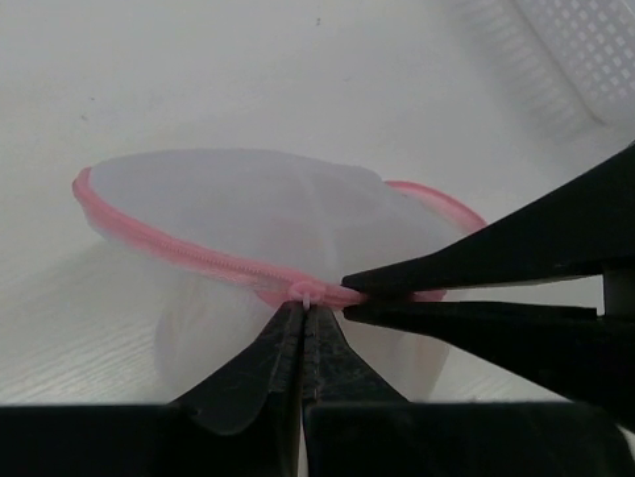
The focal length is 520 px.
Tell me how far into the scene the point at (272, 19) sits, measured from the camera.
37.8 cm
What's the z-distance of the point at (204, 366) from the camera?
30.9 cm
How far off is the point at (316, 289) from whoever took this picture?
15.4 cm
